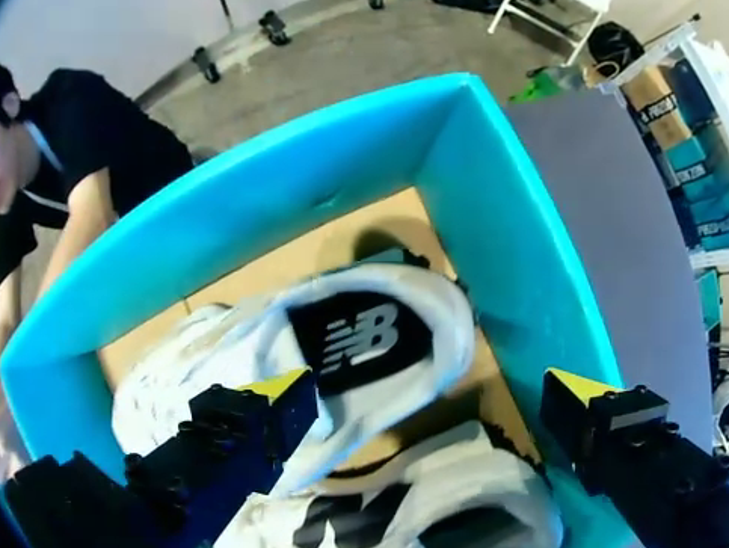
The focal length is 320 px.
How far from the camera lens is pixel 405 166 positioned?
0.191 m

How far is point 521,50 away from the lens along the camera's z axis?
3.607ft

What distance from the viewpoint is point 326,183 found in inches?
6.51

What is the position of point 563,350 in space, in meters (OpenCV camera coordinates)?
(0.096, 0.040, 0.131)

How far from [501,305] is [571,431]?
4.67 inches

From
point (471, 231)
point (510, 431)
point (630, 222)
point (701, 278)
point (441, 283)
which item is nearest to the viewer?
point (441, 283)

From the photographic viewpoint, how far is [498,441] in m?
0.222

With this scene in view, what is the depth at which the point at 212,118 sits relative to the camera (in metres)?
1.067

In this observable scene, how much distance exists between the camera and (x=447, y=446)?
20.7cm

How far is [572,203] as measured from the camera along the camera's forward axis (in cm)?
25.7

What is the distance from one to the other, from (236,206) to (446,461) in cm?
20.5

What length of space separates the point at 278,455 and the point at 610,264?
330 millimetres

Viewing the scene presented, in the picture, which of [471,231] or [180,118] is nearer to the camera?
[471,231]

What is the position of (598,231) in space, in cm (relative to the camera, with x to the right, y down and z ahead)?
(23.3, -4.1, 25.5)

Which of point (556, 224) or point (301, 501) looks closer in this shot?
point (556, 224)

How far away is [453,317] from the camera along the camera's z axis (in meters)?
0.124

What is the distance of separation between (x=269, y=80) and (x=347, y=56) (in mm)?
334

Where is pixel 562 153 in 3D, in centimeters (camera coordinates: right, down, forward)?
(19.7, -12.4, 26.0)

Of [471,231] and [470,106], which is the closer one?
[470,106]

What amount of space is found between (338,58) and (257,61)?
0.359 metres

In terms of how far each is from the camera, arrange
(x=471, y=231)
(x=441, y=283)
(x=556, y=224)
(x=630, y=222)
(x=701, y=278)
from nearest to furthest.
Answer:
(x=556, y=224), (x=441, y=283), (x=471, y=231), (x=630, y=222), (x=701, y=278)

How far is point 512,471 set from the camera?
0.523 feet

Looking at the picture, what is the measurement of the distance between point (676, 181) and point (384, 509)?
1.292m
